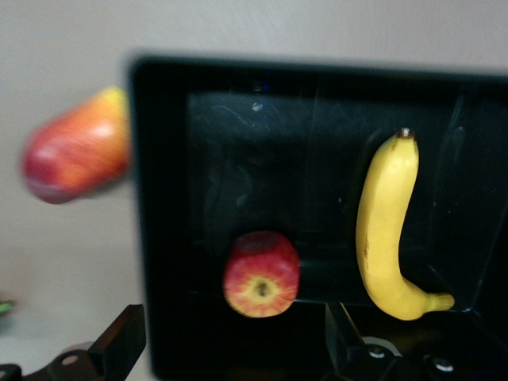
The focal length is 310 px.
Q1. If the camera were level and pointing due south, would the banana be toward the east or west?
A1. west

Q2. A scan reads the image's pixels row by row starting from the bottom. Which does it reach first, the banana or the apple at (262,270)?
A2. the apple

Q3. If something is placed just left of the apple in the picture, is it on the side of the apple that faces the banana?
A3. no

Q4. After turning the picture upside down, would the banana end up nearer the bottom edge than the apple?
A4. yes

